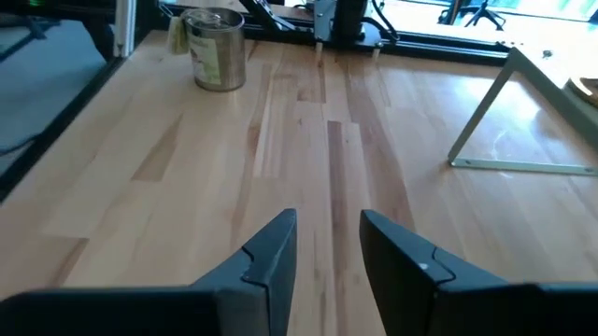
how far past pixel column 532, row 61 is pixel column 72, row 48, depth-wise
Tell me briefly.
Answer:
174.9 cm farther.
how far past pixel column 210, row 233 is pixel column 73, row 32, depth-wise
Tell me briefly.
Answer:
187.4 cm farther.
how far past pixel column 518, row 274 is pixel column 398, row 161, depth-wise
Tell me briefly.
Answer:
9.0 cm farther.
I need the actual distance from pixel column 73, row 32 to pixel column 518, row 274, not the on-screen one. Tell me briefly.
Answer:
About 286.4 cm, straight-line.
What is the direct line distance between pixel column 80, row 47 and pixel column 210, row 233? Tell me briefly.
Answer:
About 242.2 cm, straight-line.
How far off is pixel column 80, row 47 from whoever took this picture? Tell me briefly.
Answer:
202.6 cm.
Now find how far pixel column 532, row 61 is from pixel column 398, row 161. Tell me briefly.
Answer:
Around 16.6 cm.
